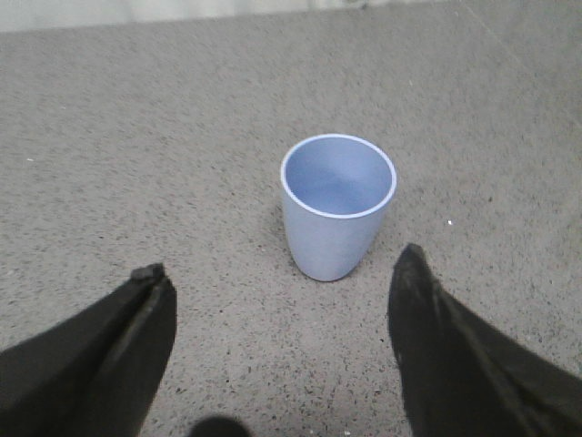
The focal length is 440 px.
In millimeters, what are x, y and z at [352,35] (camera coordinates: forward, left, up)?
(616, -83, 224)

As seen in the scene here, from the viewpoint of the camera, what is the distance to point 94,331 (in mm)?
78

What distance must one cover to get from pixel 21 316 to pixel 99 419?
0.32 meters

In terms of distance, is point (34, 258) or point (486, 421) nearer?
point (486, 421)

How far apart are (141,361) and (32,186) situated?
1.322ft

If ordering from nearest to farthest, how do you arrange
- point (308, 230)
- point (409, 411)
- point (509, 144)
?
1. point (409, 411)
2. point (308, 230)
3. point (509, 144)

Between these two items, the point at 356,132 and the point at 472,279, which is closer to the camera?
the point at 472,279

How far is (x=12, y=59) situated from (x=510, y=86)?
61.7 centimetres

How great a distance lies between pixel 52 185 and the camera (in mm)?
430

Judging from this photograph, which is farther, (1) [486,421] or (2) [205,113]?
(2) [205,113]

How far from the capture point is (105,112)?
0.50 meters

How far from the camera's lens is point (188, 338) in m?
0.34

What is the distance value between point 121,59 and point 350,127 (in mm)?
305

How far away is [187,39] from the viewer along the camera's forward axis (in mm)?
599

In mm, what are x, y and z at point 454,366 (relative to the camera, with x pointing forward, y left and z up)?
(84, -30, -31)

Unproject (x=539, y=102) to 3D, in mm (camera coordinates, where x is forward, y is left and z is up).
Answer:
(528, -291, 112)

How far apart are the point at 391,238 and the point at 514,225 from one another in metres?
0.12

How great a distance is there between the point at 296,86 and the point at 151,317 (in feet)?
1.55

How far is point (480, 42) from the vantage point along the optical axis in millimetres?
610

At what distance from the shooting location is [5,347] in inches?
12.91

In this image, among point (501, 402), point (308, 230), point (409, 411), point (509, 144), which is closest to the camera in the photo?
point (501, 402)

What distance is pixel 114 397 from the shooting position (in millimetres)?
81

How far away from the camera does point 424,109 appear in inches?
20.28
